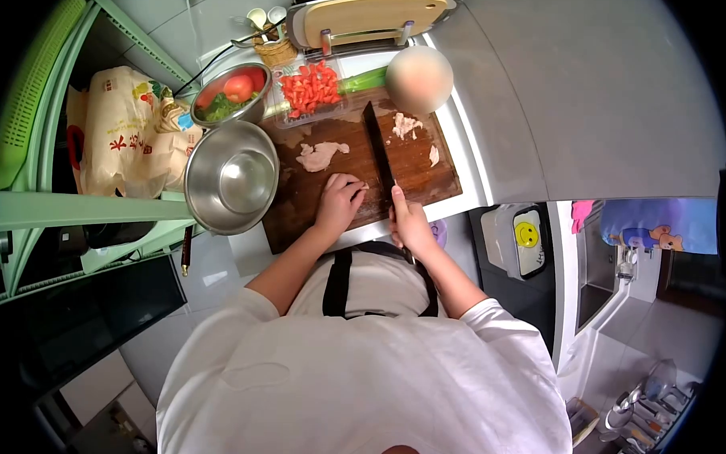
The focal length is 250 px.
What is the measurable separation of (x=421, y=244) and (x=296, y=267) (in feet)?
0.689

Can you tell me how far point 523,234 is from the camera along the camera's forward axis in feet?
2.548

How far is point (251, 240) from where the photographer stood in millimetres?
486

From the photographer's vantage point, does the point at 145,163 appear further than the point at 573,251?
No

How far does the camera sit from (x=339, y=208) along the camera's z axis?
1.435ft

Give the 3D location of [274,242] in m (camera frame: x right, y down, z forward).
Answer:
(-0.183, 0.033, 0.484)

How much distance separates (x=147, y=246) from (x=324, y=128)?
820 millimetres

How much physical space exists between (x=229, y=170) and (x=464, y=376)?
21.65 inches

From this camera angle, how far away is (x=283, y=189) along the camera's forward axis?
1.602 feet

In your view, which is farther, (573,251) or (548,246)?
(548,246)

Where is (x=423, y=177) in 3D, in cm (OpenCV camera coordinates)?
(13.1, -10.7, 51.5)

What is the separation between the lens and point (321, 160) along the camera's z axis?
0.482m

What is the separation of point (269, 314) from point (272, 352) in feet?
0.431

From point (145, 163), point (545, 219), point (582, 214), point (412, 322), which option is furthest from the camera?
point (545, 219)

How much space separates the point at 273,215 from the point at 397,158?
0.285 metres

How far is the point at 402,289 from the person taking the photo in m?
0.350

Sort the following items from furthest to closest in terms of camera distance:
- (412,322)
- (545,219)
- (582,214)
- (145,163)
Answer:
(545,219)
(582,214)
(145,163)
(412,322)

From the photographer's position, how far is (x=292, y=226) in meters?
0.486

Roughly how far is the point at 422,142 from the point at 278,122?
1.043ft

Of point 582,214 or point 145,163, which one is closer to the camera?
point 145,163

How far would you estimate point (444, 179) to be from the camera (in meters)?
0.515

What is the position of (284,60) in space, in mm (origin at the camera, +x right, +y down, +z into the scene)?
(-185, -396, 467)

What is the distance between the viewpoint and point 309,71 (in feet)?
1.557
